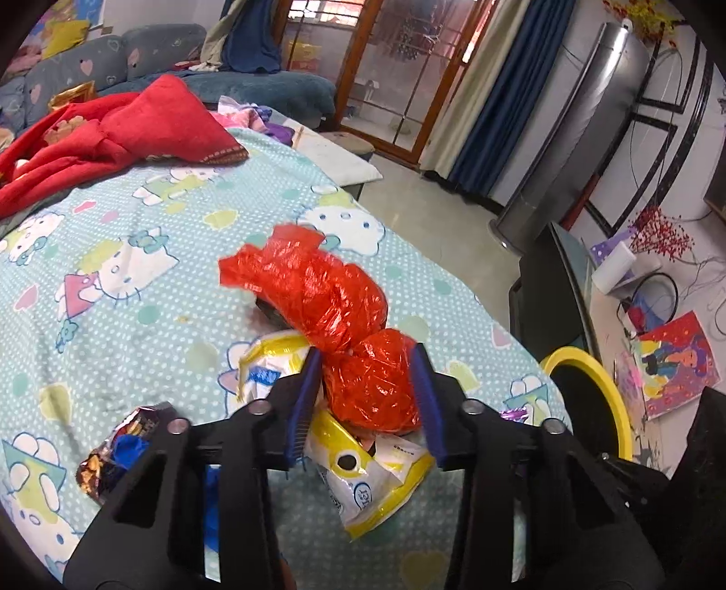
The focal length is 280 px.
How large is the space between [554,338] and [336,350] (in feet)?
2.887

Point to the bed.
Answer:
(113, 327)

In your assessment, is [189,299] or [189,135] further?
[189,135]

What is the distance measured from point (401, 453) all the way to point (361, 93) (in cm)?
246.9

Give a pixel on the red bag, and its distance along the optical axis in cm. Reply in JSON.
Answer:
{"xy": [335, 327], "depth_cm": 11.3}

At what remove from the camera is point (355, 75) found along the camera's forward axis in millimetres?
1759

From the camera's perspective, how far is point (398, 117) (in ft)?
6.353

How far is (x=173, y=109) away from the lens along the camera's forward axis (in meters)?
0.231

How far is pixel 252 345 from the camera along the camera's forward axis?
0.534 feet

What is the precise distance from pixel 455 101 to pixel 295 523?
1.984 metres

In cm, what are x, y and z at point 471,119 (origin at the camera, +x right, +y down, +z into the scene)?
(69.7, -109.0, 145.2)

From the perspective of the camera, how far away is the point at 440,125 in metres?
1.604

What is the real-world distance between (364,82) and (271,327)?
2388mm

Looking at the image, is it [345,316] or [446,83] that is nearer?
[345,316]

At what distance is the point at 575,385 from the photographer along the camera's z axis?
354 millimetres

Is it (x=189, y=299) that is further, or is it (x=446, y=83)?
(x=446, y=83)

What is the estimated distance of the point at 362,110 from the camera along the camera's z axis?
6.604 ft

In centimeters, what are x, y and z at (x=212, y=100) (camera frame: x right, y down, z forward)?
(-82.8, -103.7, 111.3)

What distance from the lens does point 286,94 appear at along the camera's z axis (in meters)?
1.285
